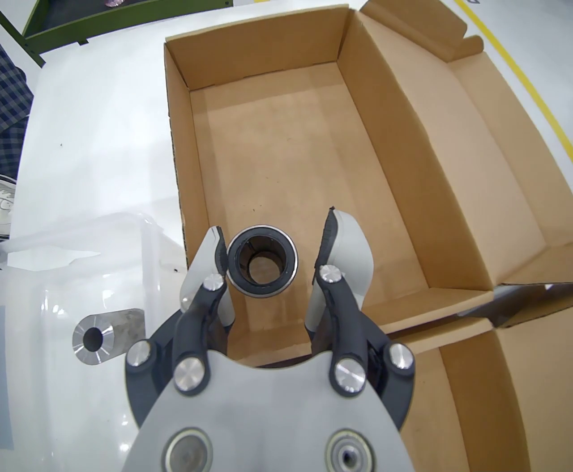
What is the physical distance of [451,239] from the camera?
0.556 feet

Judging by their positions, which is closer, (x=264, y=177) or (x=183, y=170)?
(x=183, y=170)

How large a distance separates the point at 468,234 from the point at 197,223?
0.719ft

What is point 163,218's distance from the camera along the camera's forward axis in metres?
0.231

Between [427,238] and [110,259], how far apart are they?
319 mm

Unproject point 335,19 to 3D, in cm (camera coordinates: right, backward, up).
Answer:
(6.0, -22.9, 23.8)

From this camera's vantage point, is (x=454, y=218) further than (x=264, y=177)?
No

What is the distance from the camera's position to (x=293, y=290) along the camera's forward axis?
0.681 ft

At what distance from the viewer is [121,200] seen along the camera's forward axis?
23.8cm

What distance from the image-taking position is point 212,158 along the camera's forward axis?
247mm

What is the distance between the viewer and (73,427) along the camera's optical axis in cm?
17.8

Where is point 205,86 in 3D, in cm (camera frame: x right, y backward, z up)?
(-10.0, -27.2, 18.3)

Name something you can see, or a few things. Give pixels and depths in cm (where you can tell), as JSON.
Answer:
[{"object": "clear plastic bin", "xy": [68, 250]}, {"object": "steel bushing", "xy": [96, 339], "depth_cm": 15.5}, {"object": "black bearing", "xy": [237, 264], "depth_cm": 14.7}]

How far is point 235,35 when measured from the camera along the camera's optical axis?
0.739 ft

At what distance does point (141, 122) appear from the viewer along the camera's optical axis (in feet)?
0.872

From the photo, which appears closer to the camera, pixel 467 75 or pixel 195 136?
pixel 195 136

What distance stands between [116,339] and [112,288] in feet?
0.256

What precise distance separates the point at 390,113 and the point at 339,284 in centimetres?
20.1
